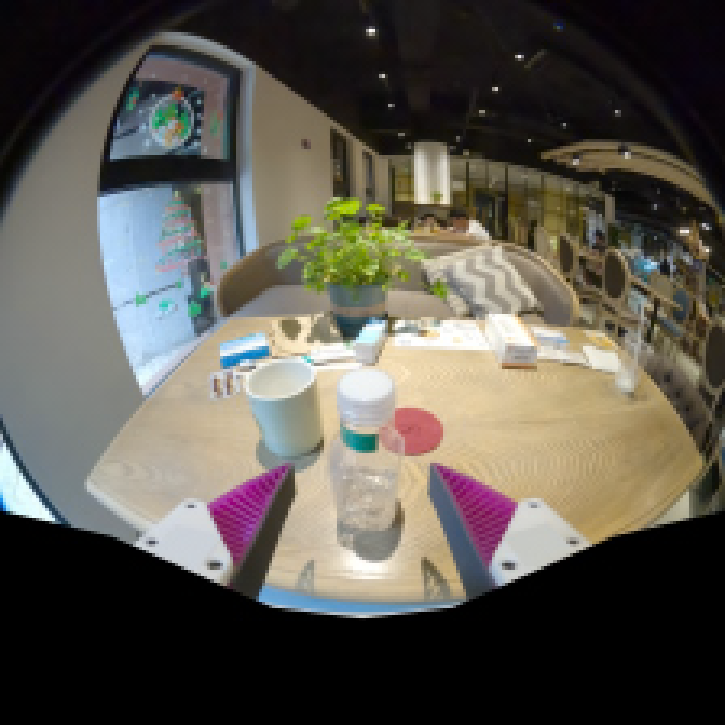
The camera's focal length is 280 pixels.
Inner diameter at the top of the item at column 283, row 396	8.0 cm
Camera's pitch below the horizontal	32°
